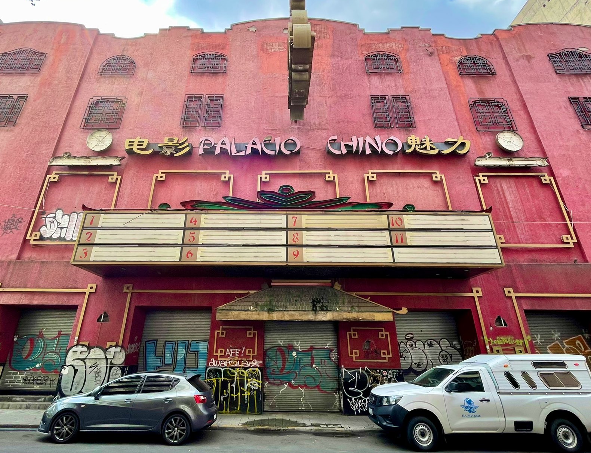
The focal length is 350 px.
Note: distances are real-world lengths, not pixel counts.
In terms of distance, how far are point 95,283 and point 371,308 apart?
985cm

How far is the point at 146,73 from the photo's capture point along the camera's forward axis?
1678 cm

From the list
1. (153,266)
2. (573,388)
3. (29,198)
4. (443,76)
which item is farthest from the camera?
(443,76)

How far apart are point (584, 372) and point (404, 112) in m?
11.6

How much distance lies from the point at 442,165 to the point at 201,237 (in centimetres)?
1041

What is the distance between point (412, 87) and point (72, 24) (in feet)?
58.8

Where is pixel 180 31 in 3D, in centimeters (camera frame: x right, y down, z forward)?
(-616, -1048, 1803)

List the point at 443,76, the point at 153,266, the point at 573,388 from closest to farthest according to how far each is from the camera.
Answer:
the point at 573,388, the point at 153,266, the point at 443,76

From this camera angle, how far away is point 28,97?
1580cm

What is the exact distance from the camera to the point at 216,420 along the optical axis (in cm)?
1055

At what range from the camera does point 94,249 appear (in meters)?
11.2

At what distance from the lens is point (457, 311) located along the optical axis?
13077 mm

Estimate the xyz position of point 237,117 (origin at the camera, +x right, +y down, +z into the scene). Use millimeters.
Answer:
(-2719, -5098, 15858)

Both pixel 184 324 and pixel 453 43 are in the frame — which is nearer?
pixel 184 324

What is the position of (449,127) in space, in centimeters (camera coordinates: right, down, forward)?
(686, -446, 1551)

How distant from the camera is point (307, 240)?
11419 millimetres

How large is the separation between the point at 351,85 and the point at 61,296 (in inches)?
599

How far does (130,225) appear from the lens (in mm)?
11506

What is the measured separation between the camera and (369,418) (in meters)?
10.5

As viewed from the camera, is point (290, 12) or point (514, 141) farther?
point (514, 141)

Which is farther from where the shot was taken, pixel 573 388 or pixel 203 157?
pixel 203 157

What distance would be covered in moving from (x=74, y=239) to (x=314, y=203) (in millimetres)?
9327

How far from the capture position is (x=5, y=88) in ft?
52.7
